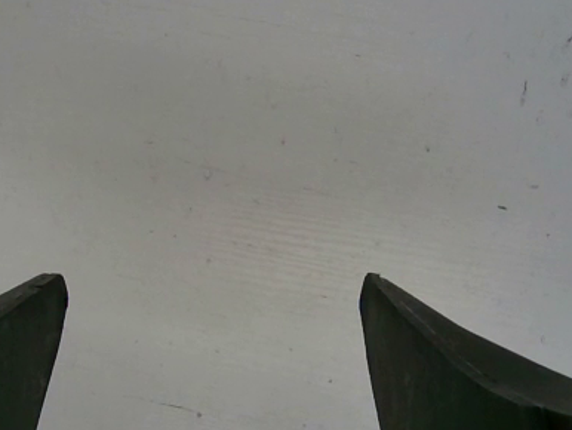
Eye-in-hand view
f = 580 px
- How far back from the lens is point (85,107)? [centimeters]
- about 34 centimetres
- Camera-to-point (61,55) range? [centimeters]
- about 34 centimetres
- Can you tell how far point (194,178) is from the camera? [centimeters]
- about 33 centimetres
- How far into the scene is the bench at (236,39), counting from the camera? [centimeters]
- about 35 centimetres
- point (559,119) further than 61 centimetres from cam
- nope
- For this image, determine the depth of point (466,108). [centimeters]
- about 34 centimetres
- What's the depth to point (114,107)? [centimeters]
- about 34 centimetres
